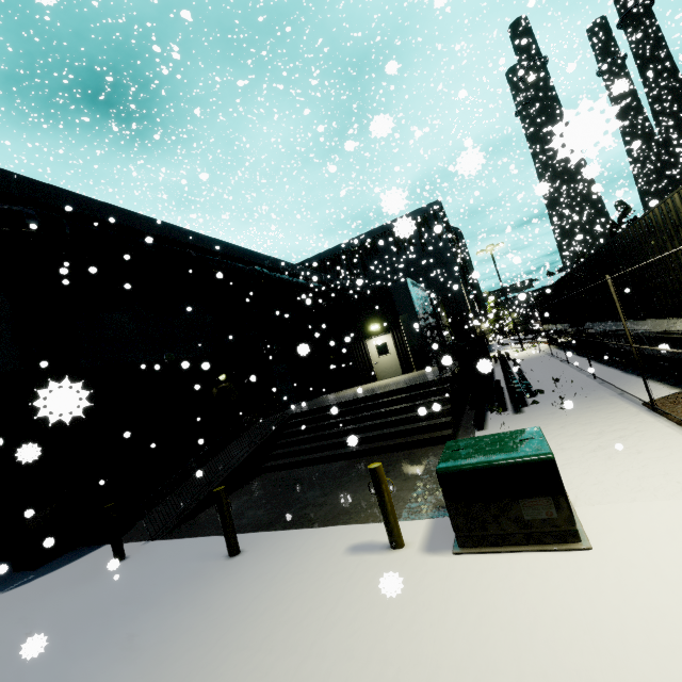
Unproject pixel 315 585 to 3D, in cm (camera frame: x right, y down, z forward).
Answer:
(-33, 317, 443)

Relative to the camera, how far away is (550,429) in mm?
8258

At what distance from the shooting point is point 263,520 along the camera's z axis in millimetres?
7391

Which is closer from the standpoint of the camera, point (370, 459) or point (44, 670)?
point (44, 670)

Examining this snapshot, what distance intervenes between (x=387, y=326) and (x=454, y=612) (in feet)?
53.0

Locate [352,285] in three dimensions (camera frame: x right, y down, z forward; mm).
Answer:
(1101, -5506, 33562)

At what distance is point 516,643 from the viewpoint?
9.34 feet

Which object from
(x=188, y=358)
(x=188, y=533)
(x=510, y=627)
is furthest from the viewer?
(x=188, y=358)

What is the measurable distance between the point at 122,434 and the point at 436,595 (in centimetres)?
1135

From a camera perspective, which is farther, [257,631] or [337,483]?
[337,483]

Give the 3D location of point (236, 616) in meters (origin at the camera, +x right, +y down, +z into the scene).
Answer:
(-1.31, 3.45, 4.27)

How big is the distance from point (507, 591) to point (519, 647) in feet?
2.13

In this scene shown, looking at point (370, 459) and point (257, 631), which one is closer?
point (257, 631)

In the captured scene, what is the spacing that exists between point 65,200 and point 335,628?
13.7m

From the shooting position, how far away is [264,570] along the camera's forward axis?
204 inches

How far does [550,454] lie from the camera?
3.91 meters

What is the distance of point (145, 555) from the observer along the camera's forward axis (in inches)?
281

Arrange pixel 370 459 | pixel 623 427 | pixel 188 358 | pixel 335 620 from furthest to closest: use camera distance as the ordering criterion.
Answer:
pixel 188 358
pixel 370 459
pixel 623 427
pixel 335 620

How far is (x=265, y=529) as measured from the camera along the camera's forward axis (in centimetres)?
690

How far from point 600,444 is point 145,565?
9.16m

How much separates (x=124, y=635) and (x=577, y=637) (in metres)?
5.34

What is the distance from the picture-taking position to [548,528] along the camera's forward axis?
390 centimetres

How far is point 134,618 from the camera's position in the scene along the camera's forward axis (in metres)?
4.86
